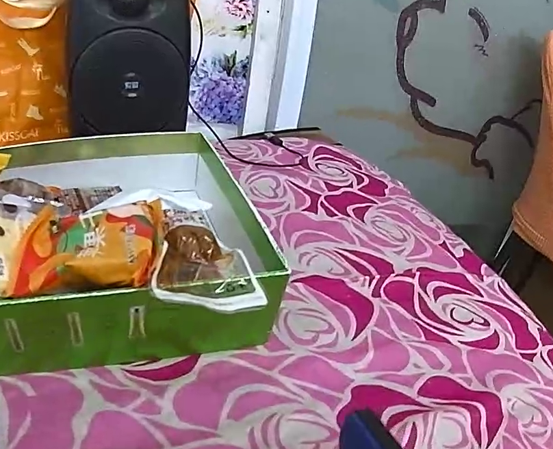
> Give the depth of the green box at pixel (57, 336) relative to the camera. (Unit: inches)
8.2
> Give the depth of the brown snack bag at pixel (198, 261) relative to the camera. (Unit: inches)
8.8
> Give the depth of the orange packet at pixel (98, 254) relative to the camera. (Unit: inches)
8.3
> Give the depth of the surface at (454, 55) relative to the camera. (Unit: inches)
28.5
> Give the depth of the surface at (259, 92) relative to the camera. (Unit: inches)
23.7
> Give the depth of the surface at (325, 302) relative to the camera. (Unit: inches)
13.3
